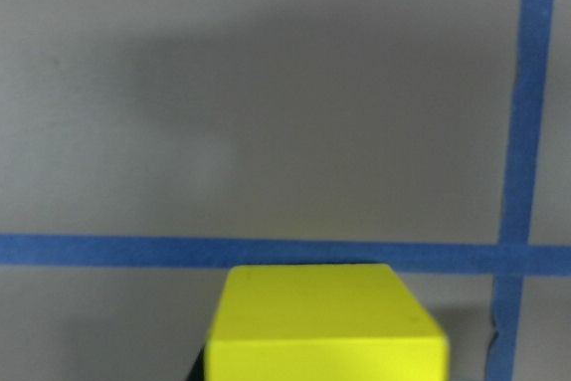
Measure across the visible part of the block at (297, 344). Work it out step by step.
Actual size ≈ 5.6 cm
Edges: (206, 344), (449, 344)
Size in the image = 449 - 206 = 243 px
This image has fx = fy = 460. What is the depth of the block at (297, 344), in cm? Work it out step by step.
Distance from the camera = focal length * actual size / size in the image = 460 * 5.6 / 243 = 10.6 cm
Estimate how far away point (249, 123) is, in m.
0.15
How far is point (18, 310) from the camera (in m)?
0.16
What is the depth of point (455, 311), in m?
0.16
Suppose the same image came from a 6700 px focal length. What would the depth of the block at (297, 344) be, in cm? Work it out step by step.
Distance from the camera = focal length * actual size / size in the image = 6700 * 5.6 / 243 = 154.4 cm
